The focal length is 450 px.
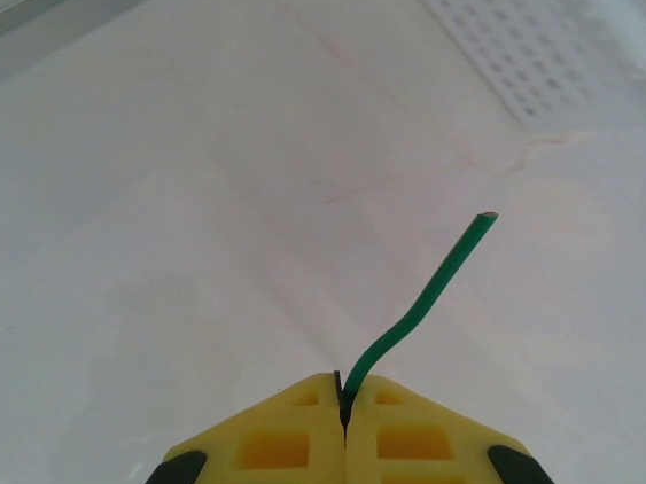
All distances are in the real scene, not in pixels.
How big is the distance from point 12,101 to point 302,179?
0.388 ft

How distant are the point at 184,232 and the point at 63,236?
1.74 inches

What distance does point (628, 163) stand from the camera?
28.9cm

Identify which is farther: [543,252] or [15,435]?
[543,252]

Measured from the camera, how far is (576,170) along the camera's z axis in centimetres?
27.1

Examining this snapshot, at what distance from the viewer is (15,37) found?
0.593 ft

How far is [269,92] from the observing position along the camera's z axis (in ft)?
0.691

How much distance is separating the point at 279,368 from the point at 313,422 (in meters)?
0.129

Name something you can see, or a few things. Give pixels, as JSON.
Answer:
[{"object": "green cable", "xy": [438, 285]}]

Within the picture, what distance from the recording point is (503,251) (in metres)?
0.245

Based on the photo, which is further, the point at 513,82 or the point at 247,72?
the point at 513,82

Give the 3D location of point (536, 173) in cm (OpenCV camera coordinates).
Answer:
(12.6, -4.0, 26.0)

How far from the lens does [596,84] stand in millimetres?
182

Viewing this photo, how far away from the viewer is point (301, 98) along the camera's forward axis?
0.215 meters

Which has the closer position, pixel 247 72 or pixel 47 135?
pixel 47 135

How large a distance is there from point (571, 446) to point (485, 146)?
174 mm

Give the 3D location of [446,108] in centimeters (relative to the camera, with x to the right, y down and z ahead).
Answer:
(6.8, -7.3, 24.3)

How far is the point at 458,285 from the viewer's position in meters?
0.233
